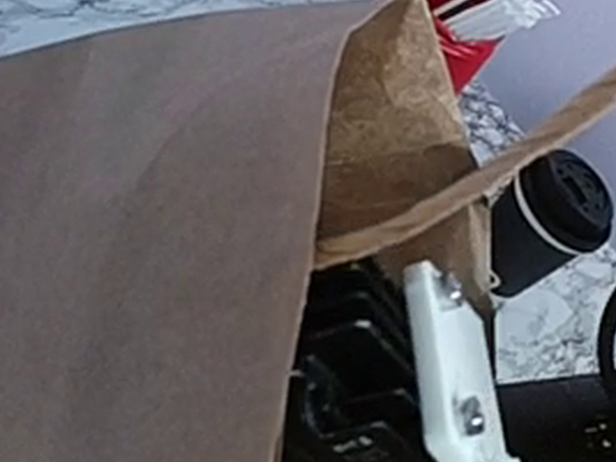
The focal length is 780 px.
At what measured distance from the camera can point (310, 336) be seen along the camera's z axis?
122 mm

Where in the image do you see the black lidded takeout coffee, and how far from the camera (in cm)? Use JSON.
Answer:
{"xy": [559, 209], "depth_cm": 56.1}

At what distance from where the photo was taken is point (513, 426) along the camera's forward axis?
0.191m

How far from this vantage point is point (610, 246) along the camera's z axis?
78.5 cm

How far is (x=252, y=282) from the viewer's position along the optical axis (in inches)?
4.57

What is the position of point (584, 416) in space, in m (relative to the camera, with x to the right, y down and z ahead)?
(0.072, 0.049, 0.191)

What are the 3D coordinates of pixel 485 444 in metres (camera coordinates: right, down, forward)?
(0.032, 0.038, 0.132)

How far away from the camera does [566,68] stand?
0.817 m

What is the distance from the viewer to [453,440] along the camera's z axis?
0.124 m

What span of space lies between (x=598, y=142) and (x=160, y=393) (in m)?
0.786

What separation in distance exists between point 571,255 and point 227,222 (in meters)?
0.494

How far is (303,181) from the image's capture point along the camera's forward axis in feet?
0.388

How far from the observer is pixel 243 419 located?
10.6cm
